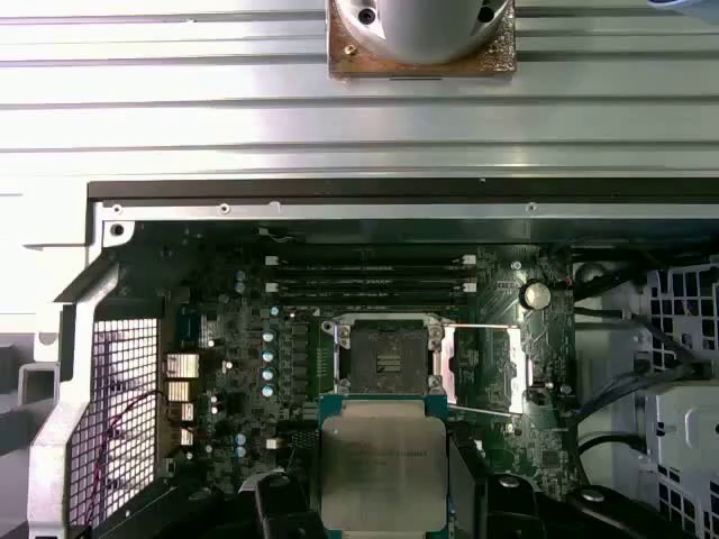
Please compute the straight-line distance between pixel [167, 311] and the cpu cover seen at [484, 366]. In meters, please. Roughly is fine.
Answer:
0.24
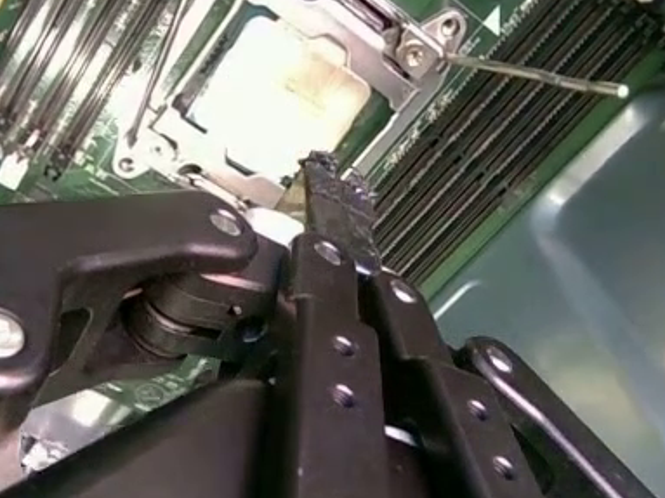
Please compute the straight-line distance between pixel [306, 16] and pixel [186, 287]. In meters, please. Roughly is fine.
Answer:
0.12
